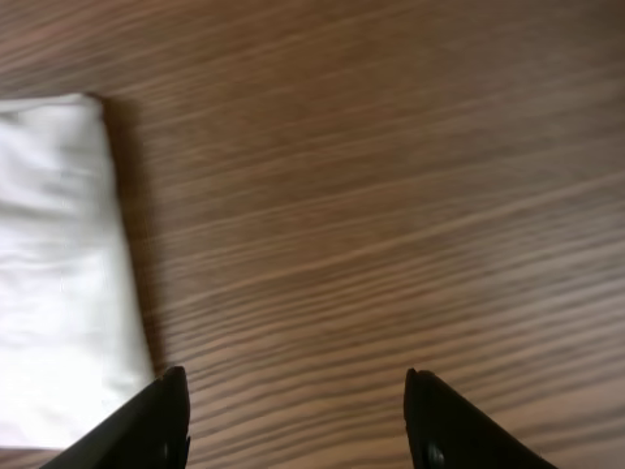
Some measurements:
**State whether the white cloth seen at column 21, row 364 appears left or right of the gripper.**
Left

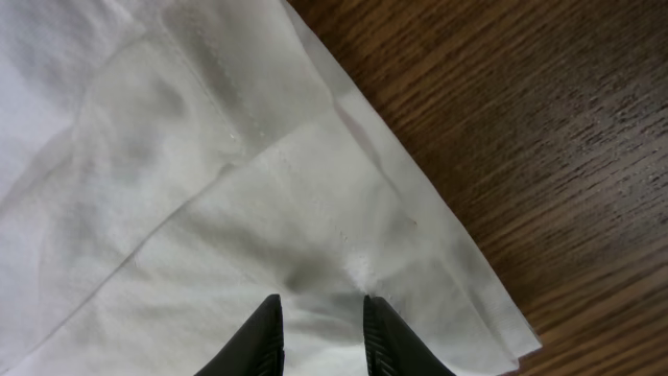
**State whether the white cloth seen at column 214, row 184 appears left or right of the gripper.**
Left

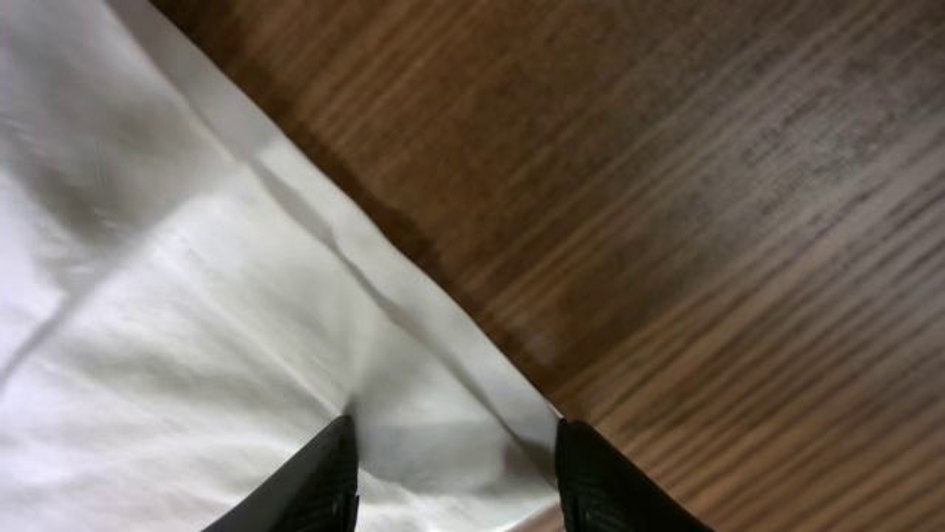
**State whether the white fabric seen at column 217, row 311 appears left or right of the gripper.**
Left

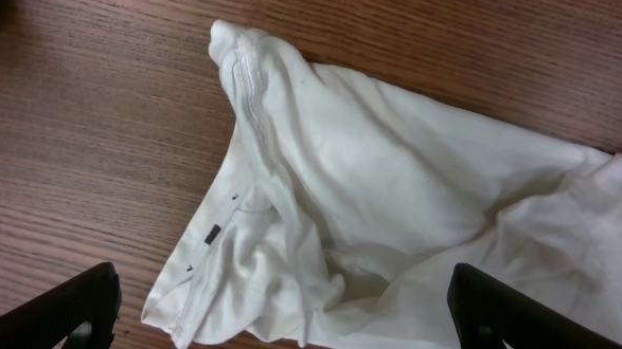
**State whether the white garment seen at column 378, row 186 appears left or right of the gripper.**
Right

